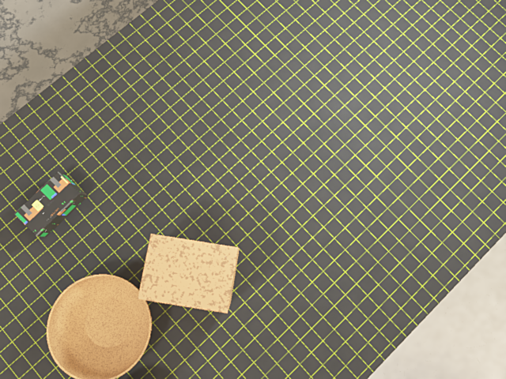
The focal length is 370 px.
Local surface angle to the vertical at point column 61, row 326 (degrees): 40
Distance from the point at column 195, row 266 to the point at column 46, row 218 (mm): 225
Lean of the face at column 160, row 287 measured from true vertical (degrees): 90
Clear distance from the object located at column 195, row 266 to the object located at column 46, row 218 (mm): 127
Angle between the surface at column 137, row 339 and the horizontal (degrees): 39
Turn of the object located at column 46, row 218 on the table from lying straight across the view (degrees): 47
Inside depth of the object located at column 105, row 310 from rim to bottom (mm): 34
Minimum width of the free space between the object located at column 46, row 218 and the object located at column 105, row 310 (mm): 83
